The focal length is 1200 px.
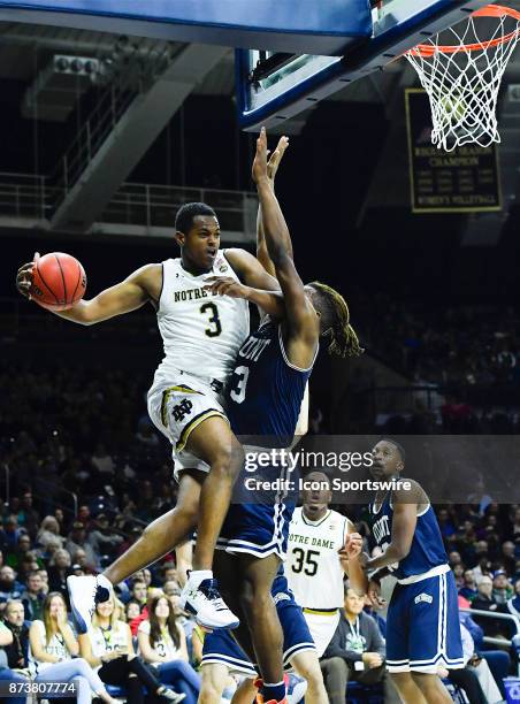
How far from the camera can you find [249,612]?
5500 mm

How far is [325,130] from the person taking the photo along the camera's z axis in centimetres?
2577

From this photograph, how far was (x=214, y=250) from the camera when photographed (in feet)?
18.4

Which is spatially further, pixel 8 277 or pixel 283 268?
pixel 8 277

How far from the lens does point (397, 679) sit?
7391mm

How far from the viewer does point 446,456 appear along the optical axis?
20.5 m

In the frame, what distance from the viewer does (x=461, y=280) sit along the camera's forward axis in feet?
89.5

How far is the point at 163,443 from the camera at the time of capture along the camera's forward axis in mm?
20500

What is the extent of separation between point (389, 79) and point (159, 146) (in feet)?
17.2

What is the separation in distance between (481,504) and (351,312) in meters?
7.45

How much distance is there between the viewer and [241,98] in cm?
614

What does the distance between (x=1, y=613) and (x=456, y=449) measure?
11.3 metres

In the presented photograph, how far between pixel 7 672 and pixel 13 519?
187 inches

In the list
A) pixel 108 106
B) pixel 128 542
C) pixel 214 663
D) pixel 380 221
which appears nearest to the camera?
pixel 214 663

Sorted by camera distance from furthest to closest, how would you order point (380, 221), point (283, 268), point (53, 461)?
point (380, 221)
point (53, 461)
point (283, 268)

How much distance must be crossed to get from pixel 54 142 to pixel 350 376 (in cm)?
777

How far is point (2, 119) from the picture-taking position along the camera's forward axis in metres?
23.9

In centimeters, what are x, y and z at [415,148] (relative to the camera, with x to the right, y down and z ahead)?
(263, -342, 2014)

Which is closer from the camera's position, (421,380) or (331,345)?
(331,345)

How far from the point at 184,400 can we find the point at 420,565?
2.71m

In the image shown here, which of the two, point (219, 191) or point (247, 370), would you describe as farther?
point (219, 191)

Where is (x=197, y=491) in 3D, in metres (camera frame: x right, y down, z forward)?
(-0.29, 0.64, 5.50)

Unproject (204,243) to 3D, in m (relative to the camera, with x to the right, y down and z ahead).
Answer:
(-0.26, -0.51, 5.58)
